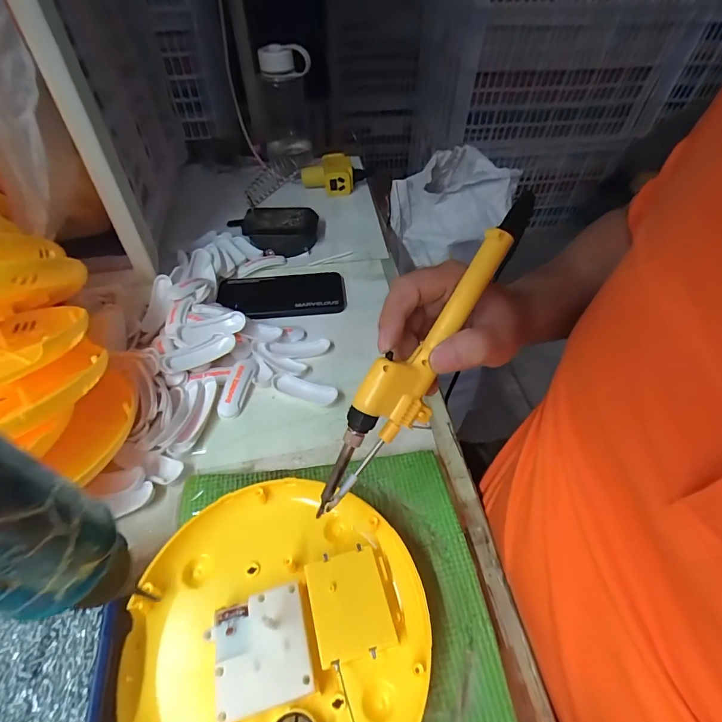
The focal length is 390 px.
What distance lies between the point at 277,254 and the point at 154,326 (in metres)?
0.20

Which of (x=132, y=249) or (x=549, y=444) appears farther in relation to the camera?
(x=132, y=249)

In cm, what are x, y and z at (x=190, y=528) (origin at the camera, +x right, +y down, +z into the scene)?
(-12.0, 11.8, 27.3)

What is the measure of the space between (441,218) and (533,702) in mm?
705

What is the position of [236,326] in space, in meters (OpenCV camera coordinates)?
(-0.133, -0.037, 0.415)

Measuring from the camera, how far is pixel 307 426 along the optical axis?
381 mm

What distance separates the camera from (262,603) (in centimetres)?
24.1

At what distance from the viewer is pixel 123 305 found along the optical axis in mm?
448

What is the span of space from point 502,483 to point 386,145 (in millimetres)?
2257

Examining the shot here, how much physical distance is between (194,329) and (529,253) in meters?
1.88

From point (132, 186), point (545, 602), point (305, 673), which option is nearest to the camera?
point (305, 673)

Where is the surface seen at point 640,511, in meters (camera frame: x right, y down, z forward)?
(0.142, 0.076, 0.197)

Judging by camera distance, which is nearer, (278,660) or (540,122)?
(278,660)

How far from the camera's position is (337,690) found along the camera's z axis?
23.1 cm

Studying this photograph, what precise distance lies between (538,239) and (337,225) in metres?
1.67

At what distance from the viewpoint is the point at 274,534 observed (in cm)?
28.5

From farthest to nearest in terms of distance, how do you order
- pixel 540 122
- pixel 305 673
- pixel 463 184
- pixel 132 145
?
1. pixel 540 122
2. pixel 463 184
3. pixel 132 145
4. pixel 305 673

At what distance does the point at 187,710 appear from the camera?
0.23 m

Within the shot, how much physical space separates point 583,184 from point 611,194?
13.3cm

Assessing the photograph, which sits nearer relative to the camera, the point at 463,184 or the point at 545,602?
the point at 545,602

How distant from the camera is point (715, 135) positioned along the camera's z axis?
8.67 inches

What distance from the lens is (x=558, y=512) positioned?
0.801 ft

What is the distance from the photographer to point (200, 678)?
238mm
